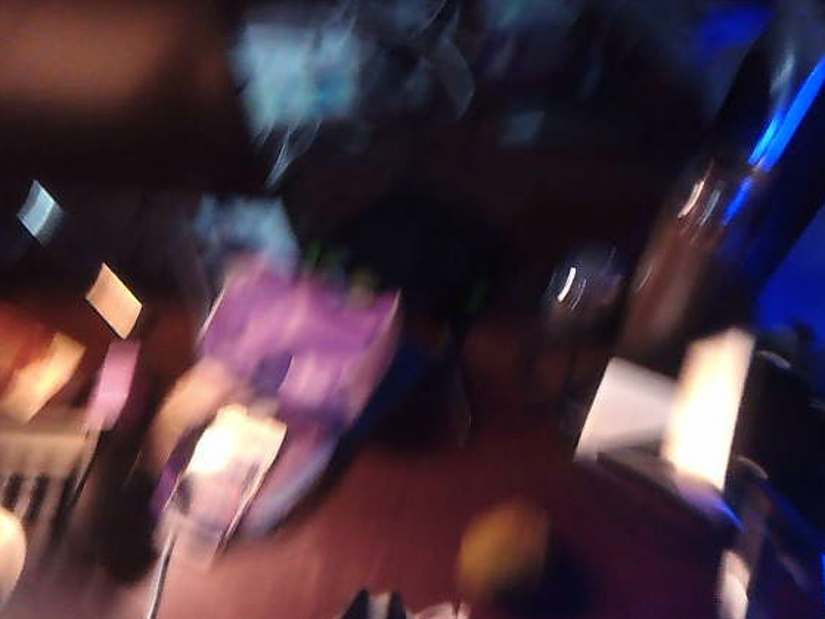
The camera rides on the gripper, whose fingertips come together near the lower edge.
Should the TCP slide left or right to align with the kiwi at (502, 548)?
Right
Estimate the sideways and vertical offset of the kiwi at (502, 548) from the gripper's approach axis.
Right: 53 millimetres and down: 318 millimetres
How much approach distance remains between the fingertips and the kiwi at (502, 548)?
310 millimetres
